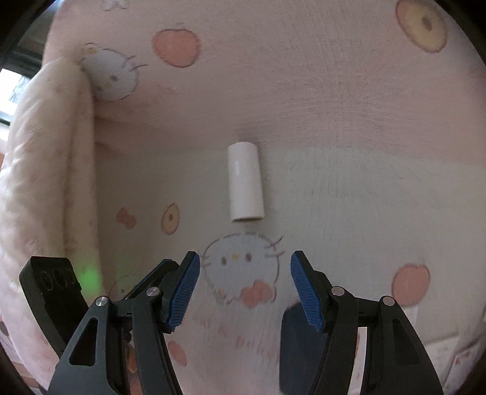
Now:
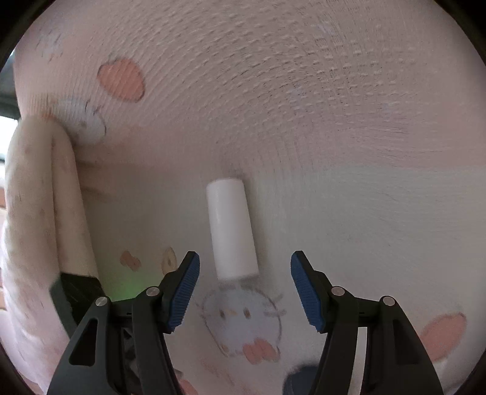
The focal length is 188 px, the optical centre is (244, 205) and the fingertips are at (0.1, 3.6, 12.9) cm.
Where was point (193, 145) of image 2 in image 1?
[219, 113]
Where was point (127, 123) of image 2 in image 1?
[161, 85]
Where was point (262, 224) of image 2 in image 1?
[269, 181]
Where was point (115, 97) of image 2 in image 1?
[161, 60]
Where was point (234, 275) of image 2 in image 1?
[241, 218]
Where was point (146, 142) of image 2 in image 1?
[173, 105]
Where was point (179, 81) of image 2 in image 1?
[231, 60]
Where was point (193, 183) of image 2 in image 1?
[207, 148]
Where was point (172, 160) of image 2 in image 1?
[193, 125]
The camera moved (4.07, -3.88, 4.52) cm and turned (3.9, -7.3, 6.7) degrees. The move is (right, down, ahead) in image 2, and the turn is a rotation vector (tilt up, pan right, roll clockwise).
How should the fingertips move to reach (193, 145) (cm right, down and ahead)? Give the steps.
Match in image 1: (219, 113)
Lens distortion: small
Without the rotation = (219, 113) rotated by (-3.9, 7.3, -6.7) degrees = (234, 131)
Disparity in x = 234 - 193 = 41 px
Pixels from centre = 234 - 244 = -10 px
Depth = (focal length * move right - pixels from centre * move ahead) / disparity = (188 * 4.07 - (-10) * 4.52) / 41 = (765.16 - (-45.2)) / 41 = 810.36 / 41 = 19.8 cm
Right of the camera ~ -5.8 cm
Down from the camera ~ -6.8 cm
Offset = (right, down, depth) - fingertips = (-5.8, -6.8, 19.8) - (0.1, 3.6, 12.9) = (-5.9, -10.4, 6.9) cm
If I closed now, would that point be between the fingertips? no
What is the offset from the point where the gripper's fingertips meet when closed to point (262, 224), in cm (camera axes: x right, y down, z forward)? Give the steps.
Match in image 1: (269, 181)
Lens distortion: small
Without the rotation = (269, 181) rotated by (-3.9, 7.3, -6.7) degrees = (291, 189)
Disparity in y = 189 - 224 = -35 px
Pixels from centre = 189 - 205 = -16 px
Depth = (focal length * move down - pixels from centre * move ahead) / disparity = (188 * (-3.88) - (-16) * 4.52) / (-35) = (-729.44 - (-72.32)) / (-35) = -657.12 / (-35) = 18.8 cm
Right of the camera = (x - centre x) * depth / focal length = (262 - 244) * 18.8 / 188 = 1.8 cm
Down from the camera = (y - centre y) * depth / focal length = (224 - 205) * 18.8 / 188 = 1.9 cm
Offset = (right, down, depth) - fingertips = (1.8, 1.9, 18.8) - (0.1, 3.6, 12.9) = (1.7, -1.7, 5.9) cm
If I closed now, would that point be between the fingertips? no
